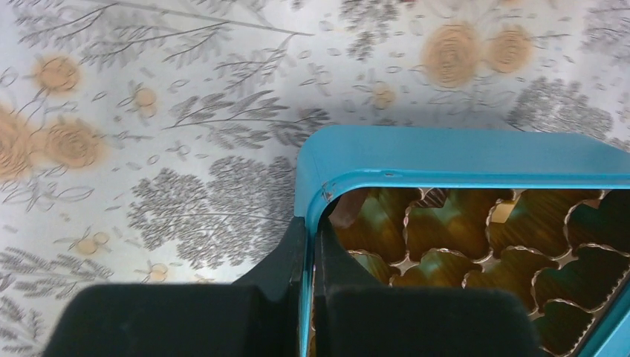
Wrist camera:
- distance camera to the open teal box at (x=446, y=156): 13.7 centimetres
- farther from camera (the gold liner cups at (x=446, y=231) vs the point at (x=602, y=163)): the gold liner cups at (x=446, y=231)
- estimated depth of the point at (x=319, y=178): 12.2 centimetres
